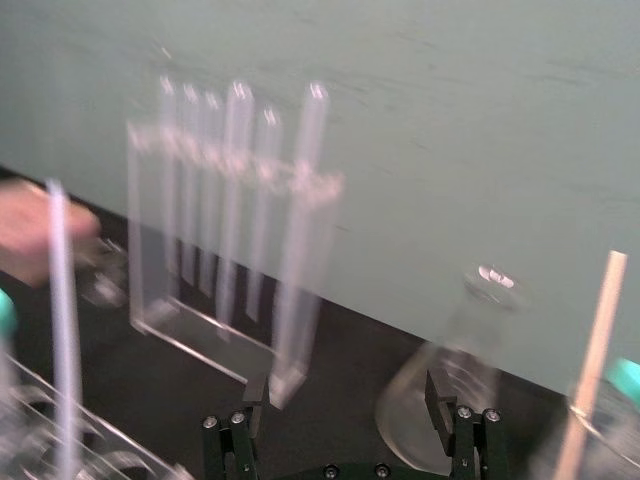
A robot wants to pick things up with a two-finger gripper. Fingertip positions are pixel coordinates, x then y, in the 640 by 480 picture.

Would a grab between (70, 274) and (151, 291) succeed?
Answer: No

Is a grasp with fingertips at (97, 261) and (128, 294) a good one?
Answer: Yes

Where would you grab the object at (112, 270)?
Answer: [[78, 272], [134, 284]]

